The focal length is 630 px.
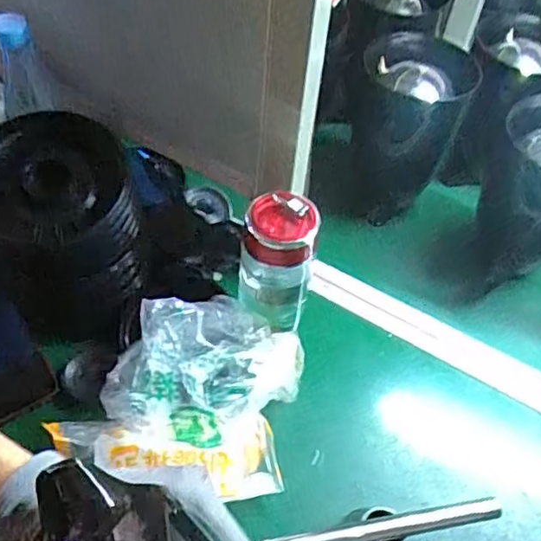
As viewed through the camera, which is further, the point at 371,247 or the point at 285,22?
the point at 371,247

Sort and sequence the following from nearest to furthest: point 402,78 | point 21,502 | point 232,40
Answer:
1. point 21,502
2. point 232,40
3. point 402,78

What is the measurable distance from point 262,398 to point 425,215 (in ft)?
1.219

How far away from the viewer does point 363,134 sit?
0.811 metres

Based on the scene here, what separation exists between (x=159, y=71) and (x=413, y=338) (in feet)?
1.383

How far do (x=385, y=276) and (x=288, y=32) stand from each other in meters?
0.358

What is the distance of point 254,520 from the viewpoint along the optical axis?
55.6 cm

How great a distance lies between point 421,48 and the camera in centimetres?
78.0

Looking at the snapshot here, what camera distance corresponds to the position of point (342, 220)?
847 mm

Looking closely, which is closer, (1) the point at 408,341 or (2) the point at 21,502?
(2) the point at 21,502

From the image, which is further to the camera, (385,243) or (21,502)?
(385,243)

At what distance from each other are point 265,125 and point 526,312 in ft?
1.240

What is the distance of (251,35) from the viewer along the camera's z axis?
68.8 cm

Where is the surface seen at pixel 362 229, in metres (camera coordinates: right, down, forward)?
(0.122, -0.053, 0.837)

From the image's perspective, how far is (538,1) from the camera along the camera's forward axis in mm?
1129

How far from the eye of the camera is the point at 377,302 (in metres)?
0.740

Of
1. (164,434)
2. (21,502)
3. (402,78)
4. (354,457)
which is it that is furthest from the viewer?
(402,78)

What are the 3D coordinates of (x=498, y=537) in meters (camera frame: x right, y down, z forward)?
(0.208, 0.244, 0.563)

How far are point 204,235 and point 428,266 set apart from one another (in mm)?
283

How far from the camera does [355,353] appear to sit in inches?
26.66

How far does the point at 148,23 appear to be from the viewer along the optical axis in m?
0.627

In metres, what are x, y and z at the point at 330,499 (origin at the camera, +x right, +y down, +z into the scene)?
(0.056, 0.213, 0.575)

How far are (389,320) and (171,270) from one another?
254mm
